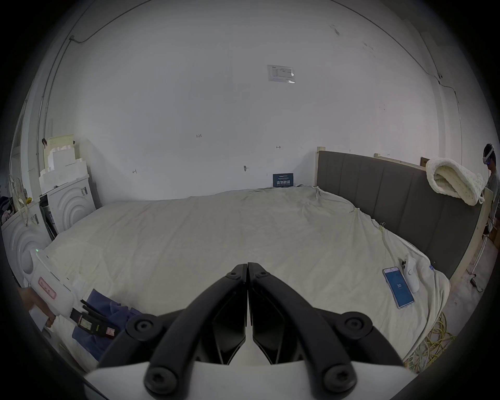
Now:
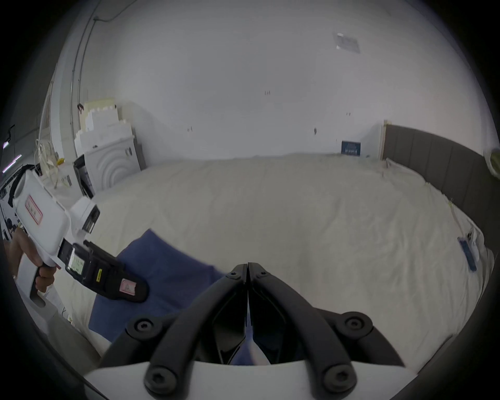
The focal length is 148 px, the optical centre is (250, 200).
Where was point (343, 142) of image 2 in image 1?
[274, 175]
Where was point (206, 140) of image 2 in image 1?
[148, 182]
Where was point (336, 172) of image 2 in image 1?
[251, 213]
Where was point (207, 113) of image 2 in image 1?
[148, 157]
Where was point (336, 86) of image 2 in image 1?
[265, 120]
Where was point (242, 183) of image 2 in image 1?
[162, 233]
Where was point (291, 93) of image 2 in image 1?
[221, 134]
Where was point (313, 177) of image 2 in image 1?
[223, 223]
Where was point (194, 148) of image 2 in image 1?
[139, 189]
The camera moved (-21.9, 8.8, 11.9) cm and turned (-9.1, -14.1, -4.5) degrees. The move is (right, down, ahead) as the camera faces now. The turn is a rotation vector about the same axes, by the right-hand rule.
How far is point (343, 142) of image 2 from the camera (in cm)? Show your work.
In image 1: (274, 175)
Lens distortion: too large to triangulate
Estimated depth ≈ 94.0 cm
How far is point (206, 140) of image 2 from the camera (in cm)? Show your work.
In image 1: (148, 182)
Lens distortion: too large to triangulate
Estimated depth ≈ 110.7 cm
